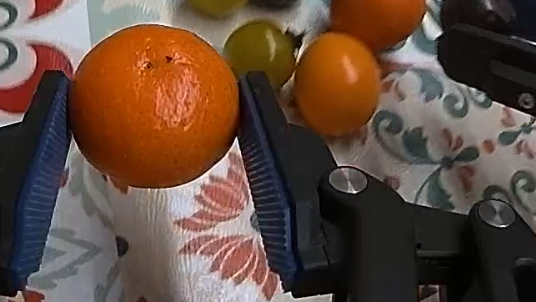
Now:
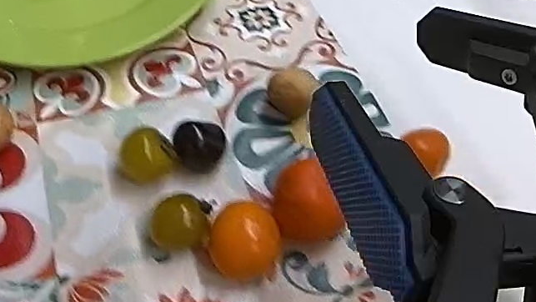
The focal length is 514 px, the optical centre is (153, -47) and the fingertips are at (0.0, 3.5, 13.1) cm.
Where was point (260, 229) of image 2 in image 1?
[359, 70]
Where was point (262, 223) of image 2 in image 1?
[361, 62]
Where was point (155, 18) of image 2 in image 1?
out of view
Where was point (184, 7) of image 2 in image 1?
out of view
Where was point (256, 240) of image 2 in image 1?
[354, 82]
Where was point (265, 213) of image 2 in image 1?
[364, 52]
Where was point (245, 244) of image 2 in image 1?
[342, 86]
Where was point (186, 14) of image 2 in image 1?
out of view
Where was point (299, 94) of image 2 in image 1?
out of view
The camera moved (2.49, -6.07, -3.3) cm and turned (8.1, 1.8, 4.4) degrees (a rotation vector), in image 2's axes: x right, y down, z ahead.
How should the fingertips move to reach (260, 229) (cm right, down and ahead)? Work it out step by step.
Match in image 1: (359, 70)
Lens distortion: large, but it mostly cancels out here
Corrected for the turn = (359, 70) rotated by (-8.1, -1.8, -4.4) degrees = (360, 131)
Disparity in x = 360 - 260 = 100 px
Pixels from centre = 360 - 153 = 207 px
Depth = (focal length * move right - pixels from centre * move ahead) / disparity = (514 * 2.49 - 207 * (-3.3)) / 100 = (1279.86 - (-683.1)) / 100 = 1962.96 / 100 = 19.6 cm
Right of the camera ~ 4.6 cm
Down from the camera ~ 11.9 cm
From the fingertips = (right, down, depth) - fingertips = (4.6, 11.9, 19.6) - (0.0, 3.5, 13.1) = (4.6, 8.4, 6.5) cm
If I closed now, would that point be between the fingertips? no
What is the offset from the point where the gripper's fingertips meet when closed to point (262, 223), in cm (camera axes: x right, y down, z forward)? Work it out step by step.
Match in image 1: (361, 62)
Lens distortion: too large to triangulate
Estimated depth ~ 19.5 cm
Right of the camera ~ 4.7 cm
Down from the camera ~ 11.5 cm
From the fingertips = (right, down, depth) - fingertips = (4.7, 11.5, 19.5) - (0.0, 3.5, 13.1) = (4.7, 8.0, 6.4) cm
If I closed now, would that point be between the fingertips? no
